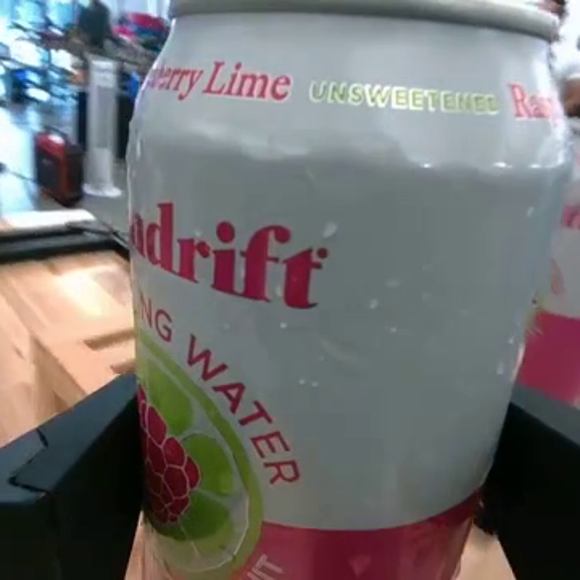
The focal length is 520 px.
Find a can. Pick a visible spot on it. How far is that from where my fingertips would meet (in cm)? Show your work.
Where the fingertips would meet: pixel (314, 379), depth ≈ 10.9 cm
Can: pixel (348, 171), depth ≈ 5.5 cm
Forward = object depth − fingertip depth = 5.5 − 10.9 = -5.4 cm
Right of the fingertips ≈ -0.2 cm
Down from the fingertips ≈ -3.1 cm
Straight-line distance = √(forward² + right² + down²) = √((-5.4)² + (-0.2)² + (-3.1)²) = 6.2 cm
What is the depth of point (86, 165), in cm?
366.7
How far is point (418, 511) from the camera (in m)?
0.074
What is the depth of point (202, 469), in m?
0.074
